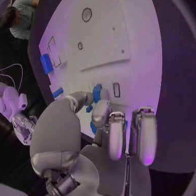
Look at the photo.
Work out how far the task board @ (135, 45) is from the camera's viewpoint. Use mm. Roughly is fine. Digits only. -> 89
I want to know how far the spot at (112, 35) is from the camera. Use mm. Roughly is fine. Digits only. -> 93
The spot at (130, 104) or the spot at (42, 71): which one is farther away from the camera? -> spot at (42, 71)
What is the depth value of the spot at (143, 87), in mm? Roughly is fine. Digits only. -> 108
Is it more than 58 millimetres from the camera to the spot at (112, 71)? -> yes
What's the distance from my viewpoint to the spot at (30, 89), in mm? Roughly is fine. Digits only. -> 662
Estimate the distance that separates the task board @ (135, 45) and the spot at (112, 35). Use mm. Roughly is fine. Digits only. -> 38
